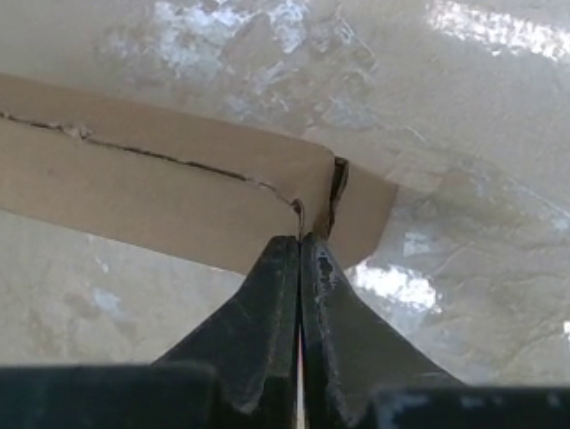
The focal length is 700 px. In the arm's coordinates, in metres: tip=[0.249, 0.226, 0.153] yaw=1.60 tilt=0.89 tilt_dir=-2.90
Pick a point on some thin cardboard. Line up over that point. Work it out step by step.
Thin cardboard: pixel (183, 185)
Going straight down, the gripper lands at: (389, 208)
Offset right in the picture ~ -0.034 m
Offset up in the picture ~ 0.013 m
Picture right, in the arm's axes = (cos(yaw), sin(yaw)) = (cos(1.60), sin(1.60)) = (-0.029, 1.000)
Picture up, in the arm's axes = (-sin(yaw), cos(yaw)) = (-1.000, -0.029)
Move = offset right * picture right + offset up * picture up = -0.034 * (-0.029, 1.000) + 0.013 * (-1.000, -0.029) = (-0.012, -0.034) m
New position = tip + move = (0.249, 0.226) + (-0.012, -0.034) = (0.237, 0.192) m
Length of the move = sqrt((-0.012)**2 + (-0.034)**2) = 0.036 m
Lined up to begin with (within 0.02 m)? 0.036 >= 0.02, so no
